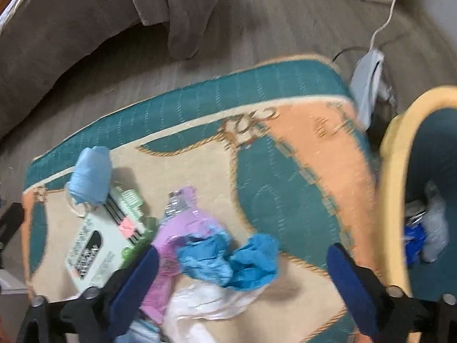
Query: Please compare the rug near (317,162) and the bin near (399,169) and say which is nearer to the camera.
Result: The bin
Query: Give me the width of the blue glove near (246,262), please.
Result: Approx. 1.2 in
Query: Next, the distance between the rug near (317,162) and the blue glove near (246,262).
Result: Approx. 3.8 in
